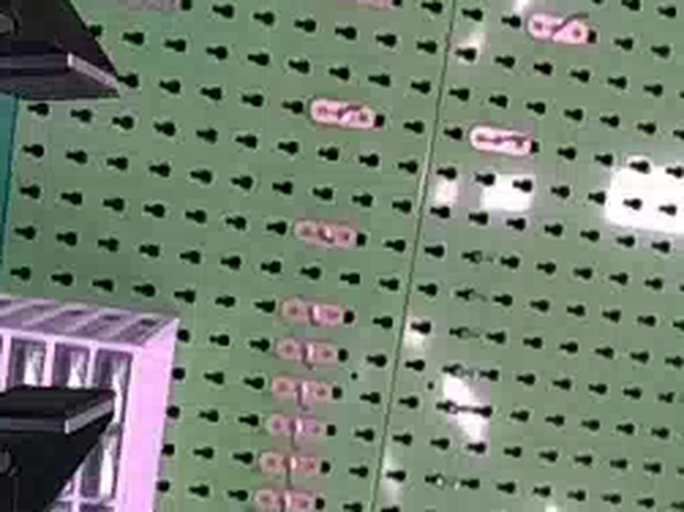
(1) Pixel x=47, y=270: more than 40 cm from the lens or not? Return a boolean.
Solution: True
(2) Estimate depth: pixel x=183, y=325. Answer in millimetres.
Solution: It's about 738 mm away.
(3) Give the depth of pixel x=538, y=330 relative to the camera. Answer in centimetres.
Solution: It's 75.5 cm away.
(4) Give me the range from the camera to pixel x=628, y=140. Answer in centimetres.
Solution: Pixel x=628, y=140 sits about 73.1 cm away.
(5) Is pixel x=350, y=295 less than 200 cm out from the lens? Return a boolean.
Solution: True
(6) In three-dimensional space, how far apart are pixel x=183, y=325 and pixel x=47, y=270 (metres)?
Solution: They're about 0.175 m apart.
